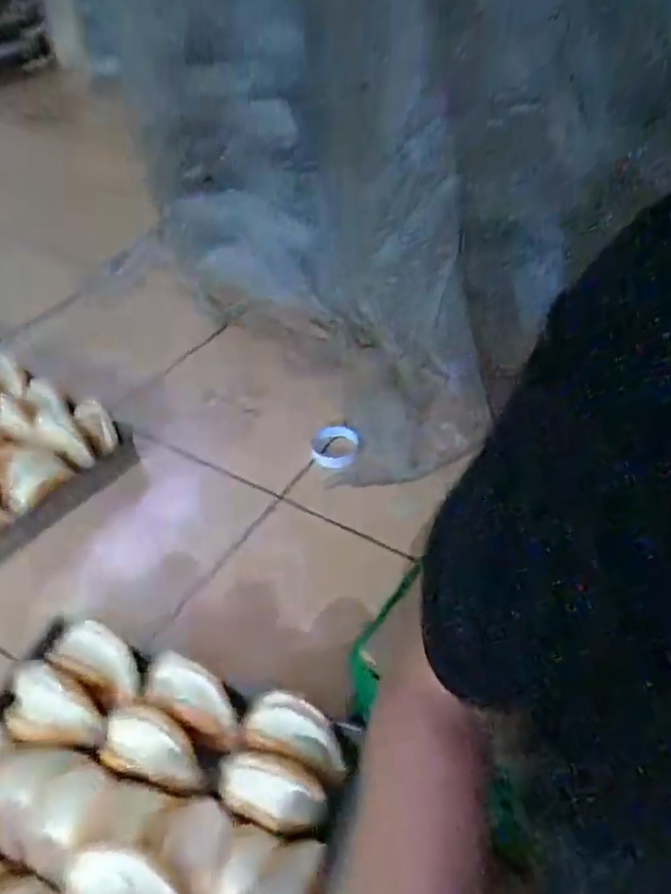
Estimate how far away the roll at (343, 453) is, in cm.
101.2
